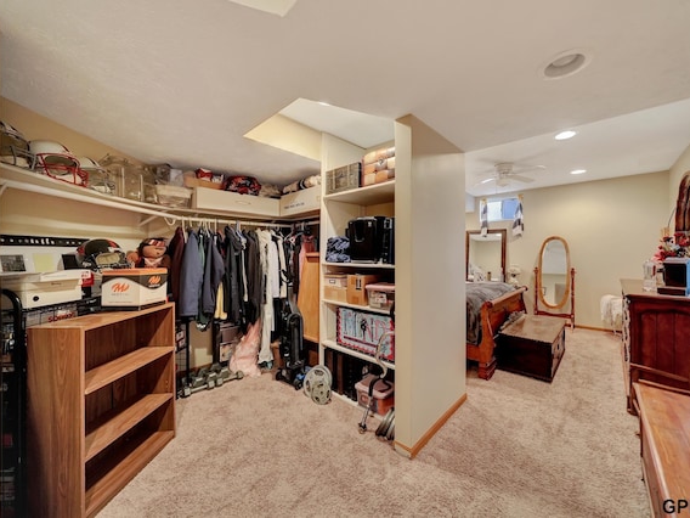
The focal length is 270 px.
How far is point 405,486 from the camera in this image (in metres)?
1.48

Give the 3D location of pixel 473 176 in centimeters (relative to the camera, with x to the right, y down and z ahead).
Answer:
(208, -132, 415)

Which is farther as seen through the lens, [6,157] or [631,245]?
[631,245]

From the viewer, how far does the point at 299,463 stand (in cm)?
167

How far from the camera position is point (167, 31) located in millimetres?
1075

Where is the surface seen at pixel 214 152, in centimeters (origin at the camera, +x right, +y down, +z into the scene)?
(-109, -90, 231)

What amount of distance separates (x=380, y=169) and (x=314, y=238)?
1.26 meters

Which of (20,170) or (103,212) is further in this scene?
(103,212)

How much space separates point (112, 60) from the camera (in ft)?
4.13

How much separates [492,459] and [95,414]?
2594 millimetres

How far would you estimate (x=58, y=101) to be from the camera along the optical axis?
1.59 metres

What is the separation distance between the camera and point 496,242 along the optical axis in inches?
209

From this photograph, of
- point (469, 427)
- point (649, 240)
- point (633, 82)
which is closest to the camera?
point (633, 82)

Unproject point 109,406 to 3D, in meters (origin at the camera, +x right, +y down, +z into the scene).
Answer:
(-1.59, 1.01, 1.90)

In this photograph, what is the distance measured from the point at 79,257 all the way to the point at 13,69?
1.05 metres

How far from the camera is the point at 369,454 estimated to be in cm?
173

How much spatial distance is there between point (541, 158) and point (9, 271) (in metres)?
4.78

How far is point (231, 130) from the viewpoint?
1904 mm

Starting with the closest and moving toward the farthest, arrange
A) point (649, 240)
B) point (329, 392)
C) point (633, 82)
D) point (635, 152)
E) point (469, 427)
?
point (633, 82) < point (469, 427) < point (329, 392) < point (635, 152) < point (649, 240)

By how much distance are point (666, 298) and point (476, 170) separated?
267 cm

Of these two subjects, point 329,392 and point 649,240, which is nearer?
point 329,392

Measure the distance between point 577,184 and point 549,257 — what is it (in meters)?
1.32

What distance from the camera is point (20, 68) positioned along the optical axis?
132 cm
